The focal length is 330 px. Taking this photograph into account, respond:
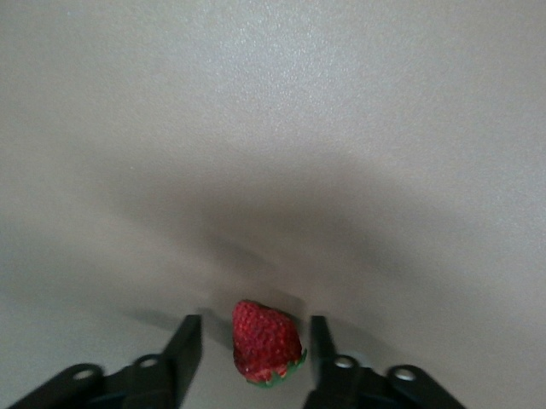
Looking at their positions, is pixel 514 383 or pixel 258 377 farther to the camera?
pixel 514 383

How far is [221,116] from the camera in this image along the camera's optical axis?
0.142 meters

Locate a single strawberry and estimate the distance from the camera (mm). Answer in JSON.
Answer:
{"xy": [265, 342], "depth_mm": 143}

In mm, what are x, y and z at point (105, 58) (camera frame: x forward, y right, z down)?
(139, -72, -64)

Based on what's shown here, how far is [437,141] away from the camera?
0.465 feet

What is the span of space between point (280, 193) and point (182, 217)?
46 millimetres

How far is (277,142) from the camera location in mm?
144

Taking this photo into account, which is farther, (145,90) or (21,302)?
(21,302)

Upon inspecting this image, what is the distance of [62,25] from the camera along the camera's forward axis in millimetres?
136

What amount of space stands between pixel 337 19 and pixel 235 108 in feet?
0.179

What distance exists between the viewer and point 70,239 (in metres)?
0.158

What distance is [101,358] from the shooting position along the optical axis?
172mm

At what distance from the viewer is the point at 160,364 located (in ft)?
0.376

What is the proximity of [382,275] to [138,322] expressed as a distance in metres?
0.123

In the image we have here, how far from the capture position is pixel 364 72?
5.37 inches

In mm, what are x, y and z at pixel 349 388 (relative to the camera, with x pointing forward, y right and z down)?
(98, 22, 54)

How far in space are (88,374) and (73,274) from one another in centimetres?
7.2
